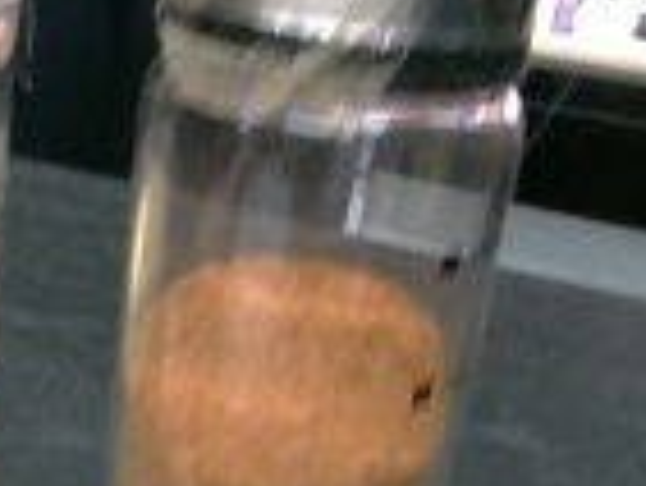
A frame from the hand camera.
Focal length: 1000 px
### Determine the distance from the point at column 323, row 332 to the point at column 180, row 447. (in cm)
3.0 cm

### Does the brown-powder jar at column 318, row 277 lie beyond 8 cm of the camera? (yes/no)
yes

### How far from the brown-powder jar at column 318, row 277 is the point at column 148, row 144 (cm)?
3.3 cm

